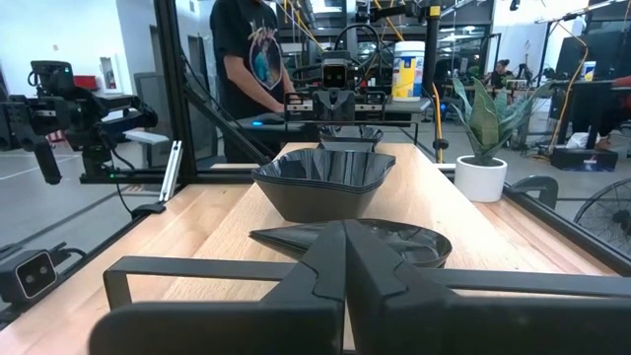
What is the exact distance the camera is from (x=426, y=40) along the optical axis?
119.8 centimetres

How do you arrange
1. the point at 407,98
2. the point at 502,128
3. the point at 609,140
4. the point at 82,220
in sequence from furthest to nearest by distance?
the point at 609,140, the point at 82,220, the point at 407,98, the point at 502,128

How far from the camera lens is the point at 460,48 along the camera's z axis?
15.192 feet

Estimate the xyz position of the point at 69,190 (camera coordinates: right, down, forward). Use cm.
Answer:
(-244.1, 11.1, 318.1)

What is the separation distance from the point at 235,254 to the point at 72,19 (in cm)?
554.7

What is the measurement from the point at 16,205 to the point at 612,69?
20.426 feet

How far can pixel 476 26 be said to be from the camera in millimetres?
4489

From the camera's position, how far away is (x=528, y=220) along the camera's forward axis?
1.842ft

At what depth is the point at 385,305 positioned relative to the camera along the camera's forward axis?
0.063m

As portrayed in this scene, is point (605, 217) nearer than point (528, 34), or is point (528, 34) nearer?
point (605, 217)

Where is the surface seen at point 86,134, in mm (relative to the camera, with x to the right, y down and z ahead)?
(-538, -108, 753)

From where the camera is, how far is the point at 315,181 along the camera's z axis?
0.670ft

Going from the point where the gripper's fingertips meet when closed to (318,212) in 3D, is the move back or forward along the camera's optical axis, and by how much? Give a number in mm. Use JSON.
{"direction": "forward", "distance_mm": 107}

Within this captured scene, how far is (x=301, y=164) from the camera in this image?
270mm

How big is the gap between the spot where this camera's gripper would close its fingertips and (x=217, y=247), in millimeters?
113

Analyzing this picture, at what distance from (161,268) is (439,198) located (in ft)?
0.737

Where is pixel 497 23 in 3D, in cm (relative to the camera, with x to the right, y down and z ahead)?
(256.7, -216.9, 437.7)

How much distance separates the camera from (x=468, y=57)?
181.60 inches

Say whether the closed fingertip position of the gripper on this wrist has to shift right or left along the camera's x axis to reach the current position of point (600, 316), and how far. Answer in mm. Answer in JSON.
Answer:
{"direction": "right", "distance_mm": 21}

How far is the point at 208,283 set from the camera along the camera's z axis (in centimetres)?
16.1

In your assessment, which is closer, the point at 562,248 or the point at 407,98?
the point at 562,248

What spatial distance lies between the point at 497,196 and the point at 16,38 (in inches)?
218.30

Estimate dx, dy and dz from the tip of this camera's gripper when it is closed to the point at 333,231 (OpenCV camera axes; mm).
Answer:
(-4, -3, -15)

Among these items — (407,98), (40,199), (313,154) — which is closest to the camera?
(313,154)

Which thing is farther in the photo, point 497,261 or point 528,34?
point 528,34

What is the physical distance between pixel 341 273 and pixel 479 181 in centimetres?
65.5

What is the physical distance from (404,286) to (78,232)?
2862mm
